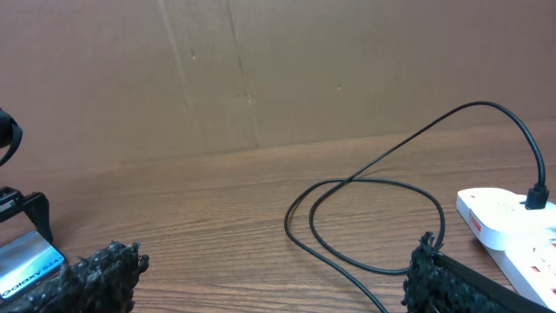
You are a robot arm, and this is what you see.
Relative to my fingers, the white power strip seen at <514, 229> is on my right.
For the fingertips to be even with the white power strip seen at <514, 229>, the arm must advance 13.0 centimetres.
